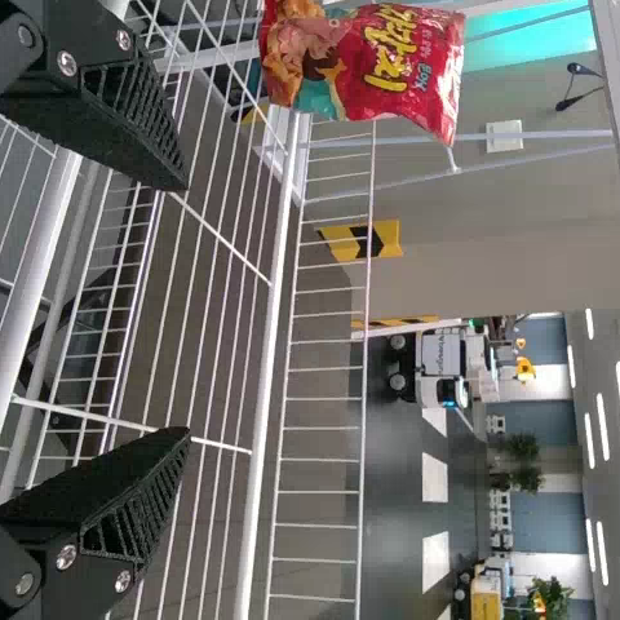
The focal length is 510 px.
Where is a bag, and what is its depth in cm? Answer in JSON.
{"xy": [362, 62], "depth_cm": 49.4}
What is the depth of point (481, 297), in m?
2.08
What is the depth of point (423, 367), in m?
4.45
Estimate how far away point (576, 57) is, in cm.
176.9
